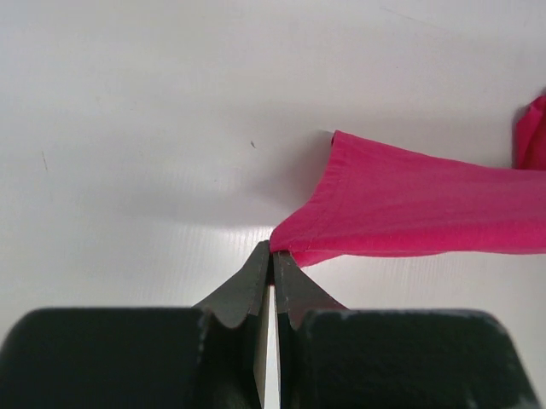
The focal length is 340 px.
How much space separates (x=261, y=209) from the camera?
0.33m

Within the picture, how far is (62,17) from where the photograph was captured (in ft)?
0.95

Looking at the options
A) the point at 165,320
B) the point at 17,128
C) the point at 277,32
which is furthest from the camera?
the point at 277,32

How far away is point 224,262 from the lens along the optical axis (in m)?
0.32

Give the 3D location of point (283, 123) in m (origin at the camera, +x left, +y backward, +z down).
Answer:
(-0.009, -0.333, -0.086)

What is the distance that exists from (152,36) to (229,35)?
0.07 metres

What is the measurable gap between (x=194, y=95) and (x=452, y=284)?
13.59 inches

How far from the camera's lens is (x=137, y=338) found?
3.1cm

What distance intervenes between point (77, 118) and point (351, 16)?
0.946 ft

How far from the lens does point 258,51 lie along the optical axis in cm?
32.6

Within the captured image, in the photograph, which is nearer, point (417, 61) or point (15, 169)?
point (15, 169)

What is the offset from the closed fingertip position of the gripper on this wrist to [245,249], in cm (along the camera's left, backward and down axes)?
(2.7, -17.9, 2.1)

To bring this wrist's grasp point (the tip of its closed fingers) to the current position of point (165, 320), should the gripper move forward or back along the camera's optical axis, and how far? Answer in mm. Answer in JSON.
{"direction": "back", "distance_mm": 117}

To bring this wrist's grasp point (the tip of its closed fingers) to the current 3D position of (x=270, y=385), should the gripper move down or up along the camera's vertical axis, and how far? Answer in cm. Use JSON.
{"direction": "down", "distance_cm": 3.1}

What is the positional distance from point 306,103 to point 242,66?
72 mm

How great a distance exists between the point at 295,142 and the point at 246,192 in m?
0.07

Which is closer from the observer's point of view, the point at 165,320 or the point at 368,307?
the point at 165,320

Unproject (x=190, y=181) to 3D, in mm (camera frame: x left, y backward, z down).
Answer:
(79, -315, -27)

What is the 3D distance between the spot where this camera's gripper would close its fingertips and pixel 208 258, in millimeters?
185

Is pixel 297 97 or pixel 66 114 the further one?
pixel 297 97

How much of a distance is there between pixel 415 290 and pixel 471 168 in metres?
0.15

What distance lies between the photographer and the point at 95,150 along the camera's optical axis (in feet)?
0.97

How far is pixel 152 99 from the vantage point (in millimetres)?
306

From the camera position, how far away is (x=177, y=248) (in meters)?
0.31

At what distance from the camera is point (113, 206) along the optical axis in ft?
0.99

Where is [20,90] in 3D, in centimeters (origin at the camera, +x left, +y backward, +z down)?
(21.9, -28.4, -10.2)

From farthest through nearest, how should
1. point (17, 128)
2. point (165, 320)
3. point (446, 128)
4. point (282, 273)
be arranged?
point (446, 128), point (17, 128), point (282, 273), point (165, 320)
